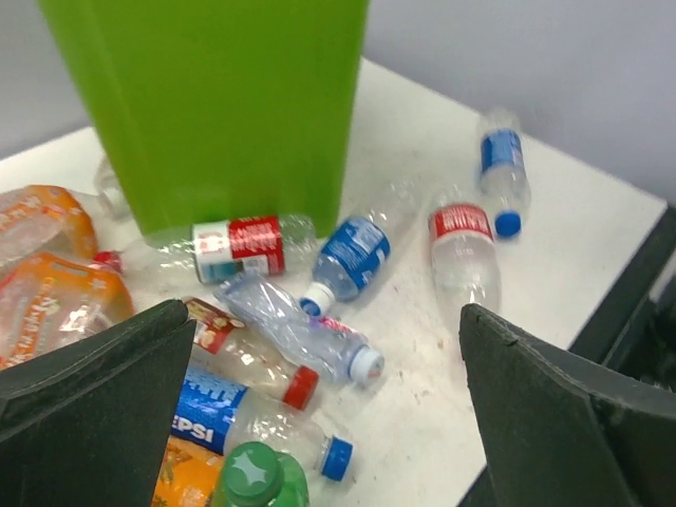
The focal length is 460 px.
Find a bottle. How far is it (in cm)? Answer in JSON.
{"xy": [355, 254], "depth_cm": 46.5}
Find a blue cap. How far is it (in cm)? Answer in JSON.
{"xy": [339, 451], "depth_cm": 35.4}
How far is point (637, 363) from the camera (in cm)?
45.8
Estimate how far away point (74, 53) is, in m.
0.35
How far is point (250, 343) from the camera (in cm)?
40.9
